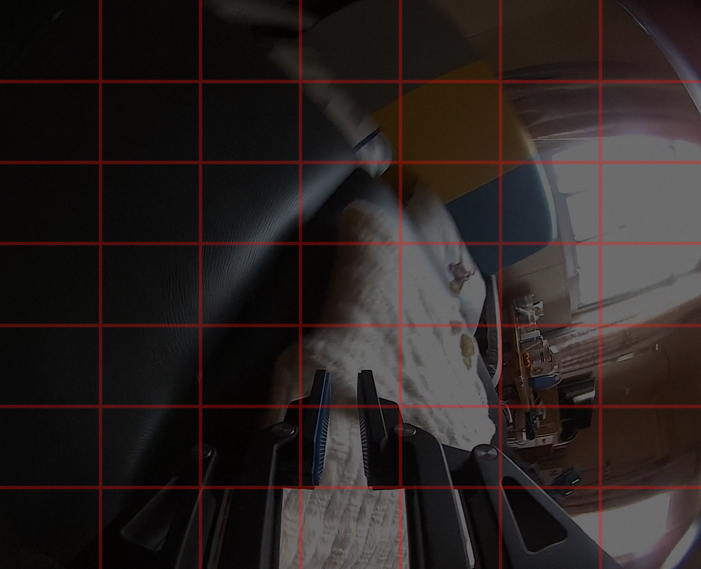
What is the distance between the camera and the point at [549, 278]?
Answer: Roughly 1201 millimeters.
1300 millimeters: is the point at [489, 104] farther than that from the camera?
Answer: Nope
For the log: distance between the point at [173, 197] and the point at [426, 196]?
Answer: Straight line: 762 millimeters.
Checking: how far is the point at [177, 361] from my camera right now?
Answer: Roughly 108 millimeters.
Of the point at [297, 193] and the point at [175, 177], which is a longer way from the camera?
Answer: The more distant is the point at [297, 193].
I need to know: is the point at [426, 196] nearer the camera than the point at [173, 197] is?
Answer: Nope
